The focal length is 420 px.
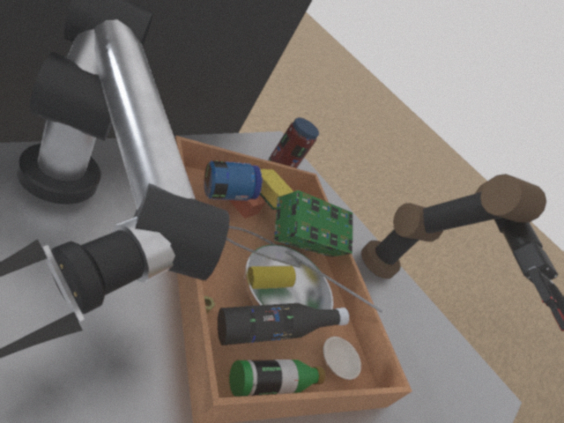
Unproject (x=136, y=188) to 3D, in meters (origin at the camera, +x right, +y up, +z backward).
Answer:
(-0.200, 0.032, -0.582)

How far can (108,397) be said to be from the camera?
0.592 m

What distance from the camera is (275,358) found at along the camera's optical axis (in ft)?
2.535

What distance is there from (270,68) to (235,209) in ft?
1.972

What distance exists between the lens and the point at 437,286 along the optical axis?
2774 mm

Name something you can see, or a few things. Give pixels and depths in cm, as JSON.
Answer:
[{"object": "bottle", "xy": [272, 377], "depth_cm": 67.9}, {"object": "cylinder", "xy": [271, 277], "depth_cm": 79.9}, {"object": "box", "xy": [314, 225], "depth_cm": 88.9}]

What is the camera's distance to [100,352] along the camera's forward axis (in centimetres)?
62.8

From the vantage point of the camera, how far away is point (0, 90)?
34.99 inches

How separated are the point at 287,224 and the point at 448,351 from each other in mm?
541

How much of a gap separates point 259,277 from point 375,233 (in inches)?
85.26

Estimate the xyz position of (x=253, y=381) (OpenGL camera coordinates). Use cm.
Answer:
(-4.5, -26.4, -66.0)

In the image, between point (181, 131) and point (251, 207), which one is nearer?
point (251, 207)

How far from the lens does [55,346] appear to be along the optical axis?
602mm

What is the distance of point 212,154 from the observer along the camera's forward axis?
1017 millimetres

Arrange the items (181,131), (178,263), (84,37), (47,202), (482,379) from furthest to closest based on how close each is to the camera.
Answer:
(181,131)
(482,379)
(47,202)
(84,37)
(178,263)

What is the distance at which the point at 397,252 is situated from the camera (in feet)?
3.555

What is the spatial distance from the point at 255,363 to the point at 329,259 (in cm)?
41.4

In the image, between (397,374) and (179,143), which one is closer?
(397,374)
